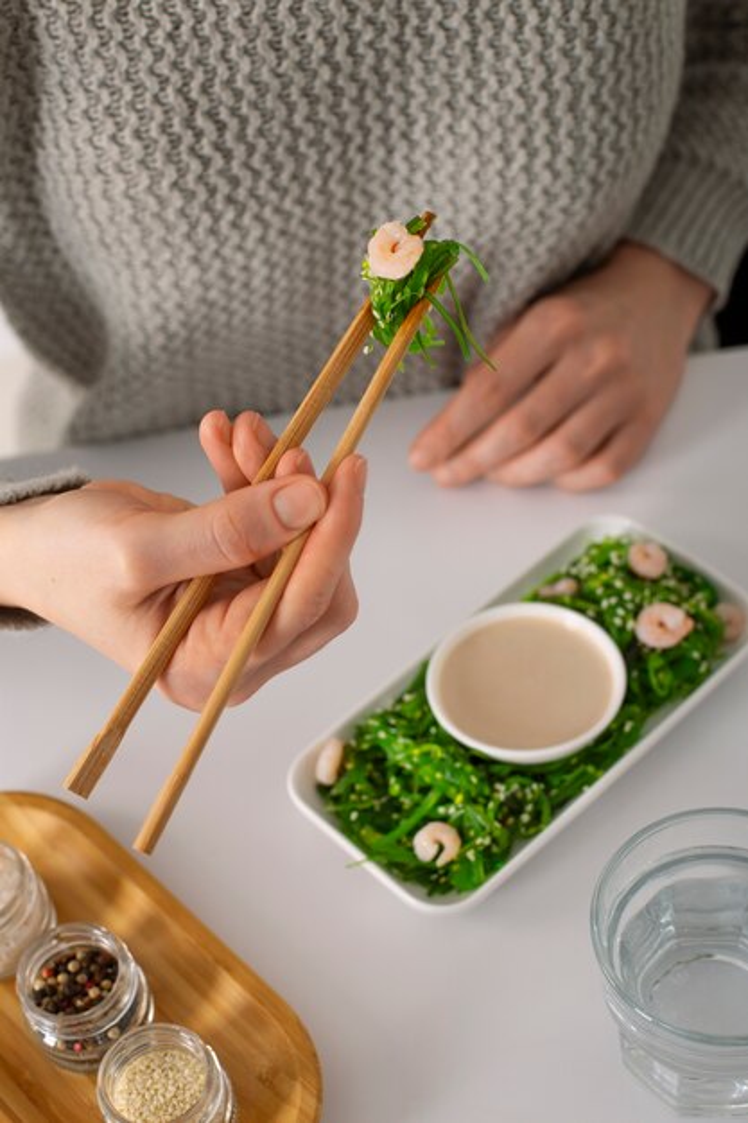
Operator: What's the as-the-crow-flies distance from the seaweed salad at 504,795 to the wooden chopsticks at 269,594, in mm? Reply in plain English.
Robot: Around 155 millimetres.
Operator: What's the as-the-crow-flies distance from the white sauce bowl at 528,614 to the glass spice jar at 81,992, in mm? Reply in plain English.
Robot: Around 225 millimetres.
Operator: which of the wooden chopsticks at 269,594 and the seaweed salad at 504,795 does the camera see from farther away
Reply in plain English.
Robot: The seaweed salad sits farther back.
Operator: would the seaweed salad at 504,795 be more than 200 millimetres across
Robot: no
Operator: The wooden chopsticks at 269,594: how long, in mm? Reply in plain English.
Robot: Somewhere around 213 millimetres.
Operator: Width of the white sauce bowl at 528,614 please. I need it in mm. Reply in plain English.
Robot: Looks like 77 millimetres.
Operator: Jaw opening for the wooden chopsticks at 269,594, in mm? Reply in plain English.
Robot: About 25 millimetres across.
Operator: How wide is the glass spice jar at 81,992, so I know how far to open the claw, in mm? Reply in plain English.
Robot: Close to 45 millimetres.
